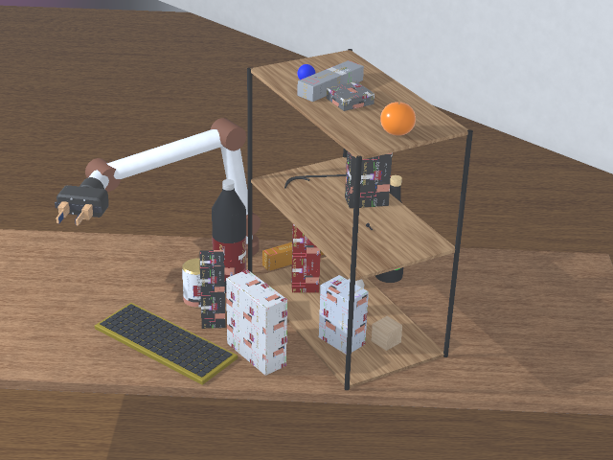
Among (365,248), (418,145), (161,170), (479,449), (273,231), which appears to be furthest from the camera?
(161,170)

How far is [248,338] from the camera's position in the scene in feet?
8.787

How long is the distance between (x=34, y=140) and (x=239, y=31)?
1.832m

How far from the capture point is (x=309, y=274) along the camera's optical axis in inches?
115.24

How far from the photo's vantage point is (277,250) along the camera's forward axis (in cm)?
305.8

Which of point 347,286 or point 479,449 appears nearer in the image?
point 347,286

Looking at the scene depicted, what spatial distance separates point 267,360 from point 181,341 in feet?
0.782

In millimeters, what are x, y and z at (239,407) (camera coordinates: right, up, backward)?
(-233, -621, -3919)

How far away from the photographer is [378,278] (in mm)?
3032

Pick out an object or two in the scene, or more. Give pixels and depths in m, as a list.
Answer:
- bottle [230,229]: 2.860 m

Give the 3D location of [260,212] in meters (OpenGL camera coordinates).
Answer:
(-0.211, 0.080, -5.084)

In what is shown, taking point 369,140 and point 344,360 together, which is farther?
point 344,360

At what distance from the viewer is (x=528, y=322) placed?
2881mm

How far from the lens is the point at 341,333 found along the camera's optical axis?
8.908 ft

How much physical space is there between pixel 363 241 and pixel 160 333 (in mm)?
570

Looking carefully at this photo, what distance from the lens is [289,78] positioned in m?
2.658

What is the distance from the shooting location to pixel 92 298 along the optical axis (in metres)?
2.927

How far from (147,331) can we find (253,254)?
0.455m
